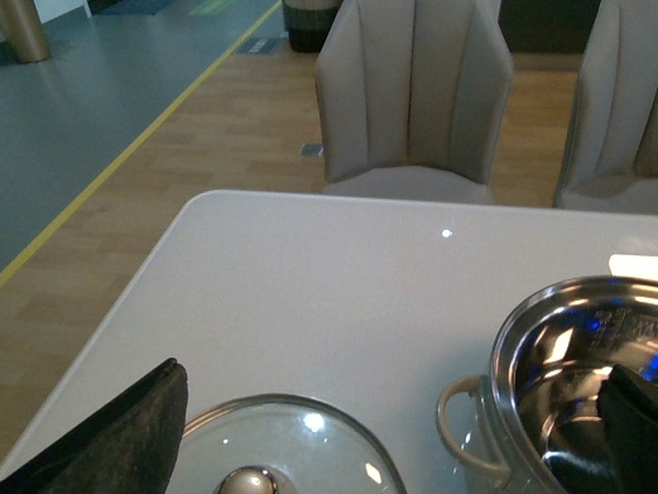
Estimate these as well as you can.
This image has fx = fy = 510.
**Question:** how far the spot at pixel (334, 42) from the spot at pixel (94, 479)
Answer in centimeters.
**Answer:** The spot at pixel (334, 42) and the spot at pixel (94, 479) sit about 126.2 centimeters from each other.

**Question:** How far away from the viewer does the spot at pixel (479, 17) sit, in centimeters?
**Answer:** From the viewpoint of this photo, the spot at pixel (479, 17) is 117.7 centimeters away.

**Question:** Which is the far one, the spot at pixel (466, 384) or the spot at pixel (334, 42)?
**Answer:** Out of the spot at pixel (466, 384) and the spot at pixel (334, 42), the one further from the camera is the spot at pixel (334, 42).

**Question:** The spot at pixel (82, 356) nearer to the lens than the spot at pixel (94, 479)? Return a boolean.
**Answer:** false

